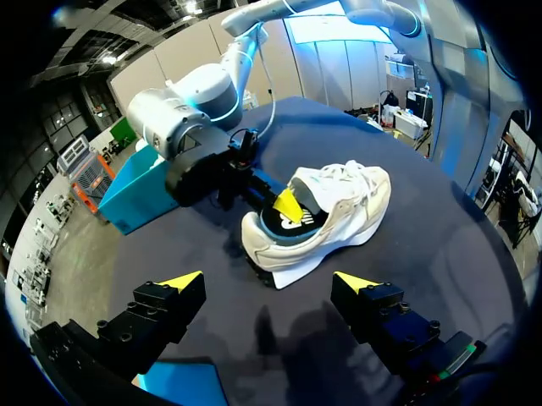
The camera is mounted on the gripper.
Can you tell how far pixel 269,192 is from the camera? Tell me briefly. It's roughly 204 millimeters from the lens.
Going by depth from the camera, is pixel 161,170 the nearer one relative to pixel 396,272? no
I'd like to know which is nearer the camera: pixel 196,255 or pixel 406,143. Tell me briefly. The closer one is pixel 196,255.
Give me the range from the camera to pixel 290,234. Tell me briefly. It's about 200 millimeters away.
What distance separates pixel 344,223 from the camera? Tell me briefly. Approximately 219 millimeters.
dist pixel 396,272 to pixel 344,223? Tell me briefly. Looks like 127 millimeters.
